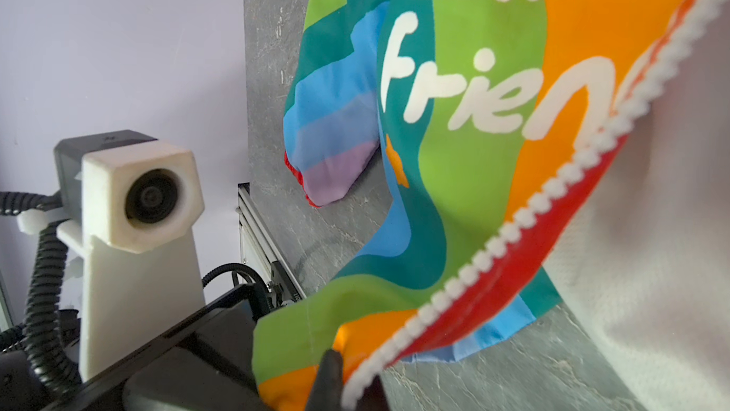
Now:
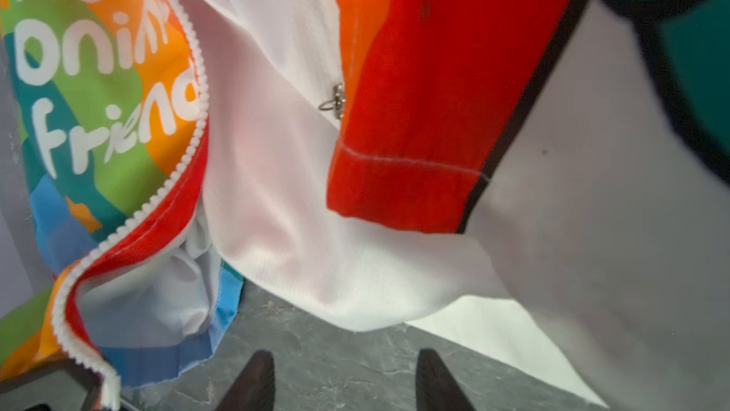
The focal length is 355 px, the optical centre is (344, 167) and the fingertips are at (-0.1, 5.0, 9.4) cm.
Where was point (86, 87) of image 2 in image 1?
[467, 13]
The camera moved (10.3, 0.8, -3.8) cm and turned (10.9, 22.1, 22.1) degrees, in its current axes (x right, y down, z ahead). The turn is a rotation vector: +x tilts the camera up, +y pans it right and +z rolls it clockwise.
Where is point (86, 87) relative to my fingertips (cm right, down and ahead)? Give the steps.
In image 1: (467, 13)
Lens distortion: small
Corrected for the turn = (467, 13) rotated by (-10.9, -22.1, -22.1) degrees = (277, 84)
Disparity in x = 277 - 86 = 191 px
Pixels from centre = 277 - 344 = -67 px
Depth = (focal length × move right - pixels from centre × move ahead) / disparity = (355 × 10.3 - (-67) × (-3.8)) / 191 = (3656.5 - 254.6) / 191 = 3401.9 / 191 = 17.8 cm
Right of the camera ≈ -13.0 cm
Down from the camera ≈ -3.7 cm
Offset = (right, down, depth) - fingertips = (-13.0, -3.7, 17.8) - (-0.1, 5.0, 9.4) = (-12.9, -8.7, 8.4) cm
Between the fingers? no
